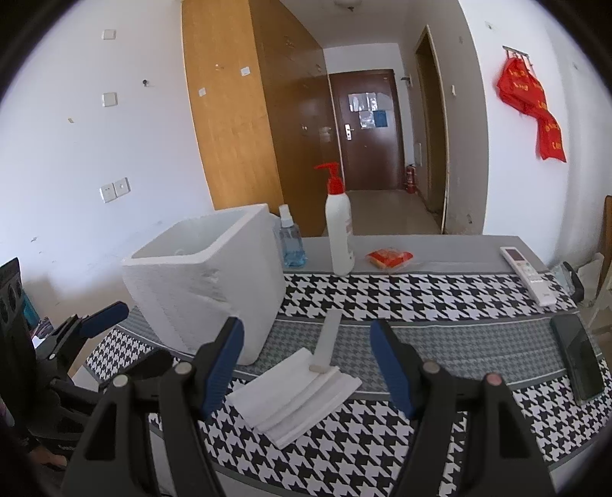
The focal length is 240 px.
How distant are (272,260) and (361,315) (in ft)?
0.500

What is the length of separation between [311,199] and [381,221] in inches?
34.81

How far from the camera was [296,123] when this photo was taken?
5.452ft

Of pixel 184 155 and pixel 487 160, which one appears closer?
pixel 487 160

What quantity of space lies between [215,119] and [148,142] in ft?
1.598

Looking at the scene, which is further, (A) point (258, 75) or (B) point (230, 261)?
(A) point (258, 75)

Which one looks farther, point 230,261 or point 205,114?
point 205,114

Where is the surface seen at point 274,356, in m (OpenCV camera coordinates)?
(-0.041, 0.126, 0.288)

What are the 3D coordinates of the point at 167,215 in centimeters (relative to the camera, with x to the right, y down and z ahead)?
(-85.0, -27.4, 124.1)

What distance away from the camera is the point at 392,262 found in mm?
398

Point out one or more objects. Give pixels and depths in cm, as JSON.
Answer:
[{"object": "white foam box", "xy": [207, 283], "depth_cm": 21.1}, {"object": "houndstooth-covered table", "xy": [440, 298], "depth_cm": 32.2}, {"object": "pale grey stick", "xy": [327, 340], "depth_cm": 29.0}]

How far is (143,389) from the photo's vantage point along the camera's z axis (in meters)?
0.062

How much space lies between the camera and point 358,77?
274.4 centimetres

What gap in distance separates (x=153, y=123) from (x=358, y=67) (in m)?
3.208

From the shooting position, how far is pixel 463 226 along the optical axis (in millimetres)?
1428

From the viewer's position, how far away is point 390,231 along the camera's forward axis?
222.9 cm

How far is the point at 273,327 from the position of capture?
33.9 cm

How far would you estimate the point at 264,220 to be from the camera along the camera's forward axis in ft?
1.053
